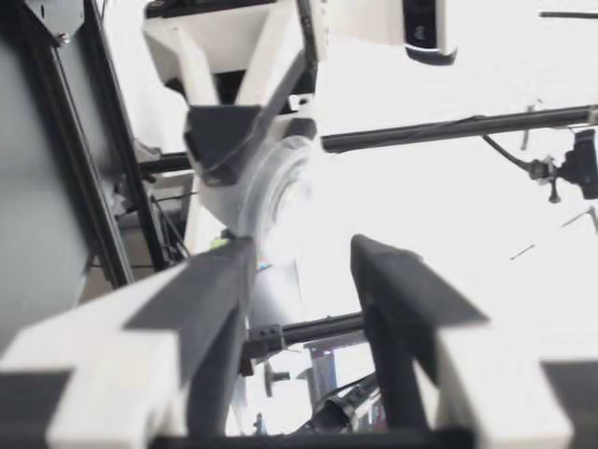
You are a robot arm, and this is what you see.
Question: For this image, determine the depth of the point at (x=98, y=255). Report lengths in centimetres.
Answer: 63.2 cm

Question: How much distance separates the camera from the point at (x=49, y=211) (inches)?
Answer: 20.4 in

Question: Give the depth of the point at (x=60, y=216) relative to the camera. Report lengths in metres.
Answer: 0.541 m

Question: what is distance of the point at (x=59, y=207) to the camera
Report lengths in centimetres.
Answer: 54.1 cm

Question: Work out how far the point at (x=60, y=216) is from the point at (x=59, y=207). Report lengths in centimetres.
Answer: 0.9 cm

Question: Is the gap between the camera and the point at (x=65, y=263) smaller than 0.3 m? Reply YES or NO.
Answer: NO

